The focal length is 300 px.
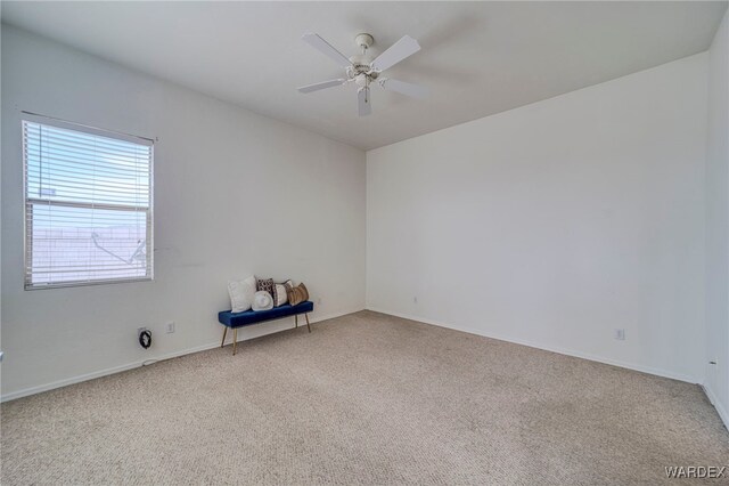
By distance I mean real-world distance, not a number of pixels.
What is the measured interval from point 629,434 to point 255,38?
4059 millimetres

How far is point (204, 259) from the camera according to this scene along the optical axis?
3.51 metres

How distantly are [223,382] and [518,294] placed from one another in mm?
3479

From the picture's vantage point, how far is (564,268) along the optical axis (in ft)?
11.3

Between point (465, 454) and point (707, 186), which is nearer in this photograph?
point (465, 454)

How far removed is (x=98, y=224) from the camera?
9.25ft

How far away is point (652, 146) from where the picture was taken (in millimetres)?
2930

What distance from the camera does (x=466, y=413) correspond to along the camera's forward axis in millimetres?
2252

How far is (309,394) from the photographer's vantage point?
2.53m

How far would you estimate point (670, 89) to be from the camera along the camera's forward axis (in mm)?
2836

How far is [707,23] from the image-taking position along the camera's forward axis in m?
2.30

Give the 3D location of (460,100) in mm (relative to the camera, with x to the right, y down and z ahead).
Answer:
(1163, -1713, 3592)

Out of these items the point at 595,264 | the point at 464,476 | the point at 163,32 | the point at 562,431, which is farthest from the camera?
the point at 595,264

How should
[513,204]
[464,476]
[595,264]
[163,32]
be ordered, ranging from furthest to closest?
[513,204] > [595,264] > [163,32] > [464,476]

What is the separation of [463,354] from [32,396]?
157 inches

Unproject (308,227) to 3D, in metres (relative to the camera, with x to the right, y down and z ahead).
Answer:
(-0.88, -0.24, 4.64)

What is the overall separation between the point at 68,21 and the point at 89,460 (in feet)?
10.4

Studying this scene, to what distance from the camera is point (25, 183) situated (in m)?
2.46

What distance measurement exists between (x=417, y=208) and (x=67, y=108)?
13.8ft

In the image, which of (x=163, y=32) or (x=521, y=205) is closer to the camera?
(x=163, y=32)

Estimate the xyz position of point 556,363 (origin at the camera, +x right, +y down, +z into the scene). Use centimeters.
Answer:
(203, 127, 314)

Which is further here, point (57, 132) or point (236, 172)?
point (236, 172)

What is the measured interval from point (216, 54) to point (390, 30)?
1582 millimetres
